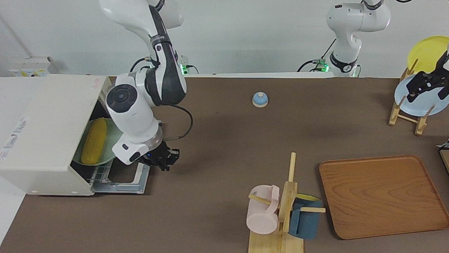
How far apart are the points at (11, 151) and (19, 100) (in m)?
0.51
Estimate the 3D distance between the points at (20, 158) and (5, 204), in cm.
26.1
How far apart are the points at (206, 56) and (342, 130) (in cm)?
118.5
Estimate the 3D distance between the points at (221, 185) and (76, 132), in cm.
45.9
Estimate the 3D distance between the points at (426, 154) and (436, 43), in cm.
43.2
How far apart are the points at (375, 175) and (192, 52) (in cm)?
140.9
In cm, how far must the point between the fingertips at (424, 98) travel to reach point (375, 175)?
31.4
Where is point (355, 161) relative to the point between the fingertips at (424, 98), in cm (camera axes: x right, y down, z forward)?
-11.0, 19.6, 22.2
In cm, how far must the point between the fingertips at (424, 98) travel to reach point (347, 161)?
32.6
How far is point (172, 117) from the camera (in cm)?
110.8
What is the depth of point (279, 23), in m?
1.74
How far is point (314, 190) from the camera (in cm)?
94.3
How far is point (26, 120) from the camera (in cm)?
82.7
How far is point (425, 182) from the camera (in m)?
0.96
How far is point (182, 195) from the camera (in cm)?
92.3
